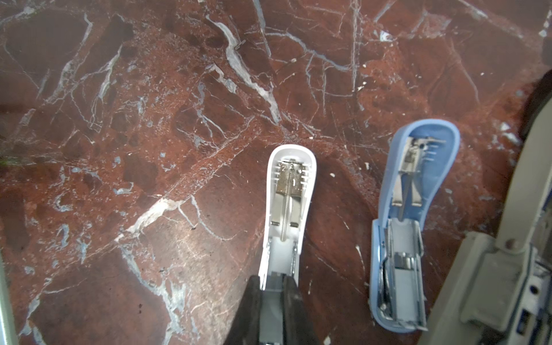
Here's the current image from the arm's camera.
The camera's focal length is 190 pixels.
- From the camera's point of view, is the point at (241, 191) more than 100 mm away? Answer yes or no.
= Yes
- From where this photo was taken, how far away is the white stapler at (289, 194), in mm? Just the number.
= 114
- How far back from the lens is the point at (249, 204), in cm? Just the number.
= 14.0
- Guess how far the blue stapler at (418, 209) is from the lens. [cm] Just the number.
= 11.2
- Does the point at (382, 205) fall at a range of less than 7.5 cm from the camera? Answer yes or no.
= No
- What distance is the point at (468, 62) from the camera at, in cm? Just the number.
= 15.4
